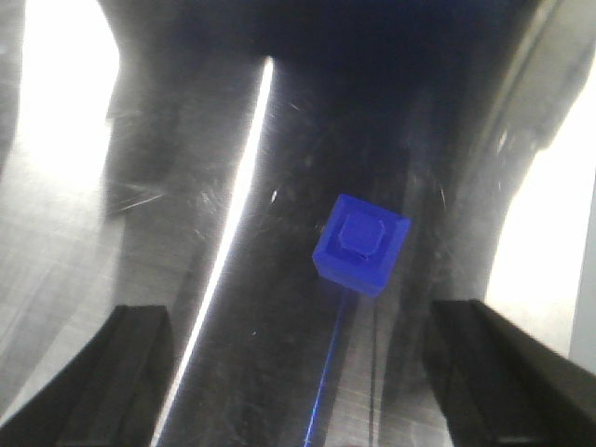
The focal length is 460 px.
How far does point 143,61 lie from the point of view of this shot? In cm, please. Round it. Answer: Looks like 39 centimeters.
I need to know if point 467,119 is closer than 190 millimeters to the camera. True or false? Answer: false
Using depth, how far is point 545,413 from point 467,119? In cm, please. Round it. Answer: About 31 centimeters, straight-line.
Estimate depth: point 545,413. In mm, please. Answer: Maybe 73 millimeters.
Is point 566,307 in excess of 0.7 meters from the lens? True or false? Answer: false
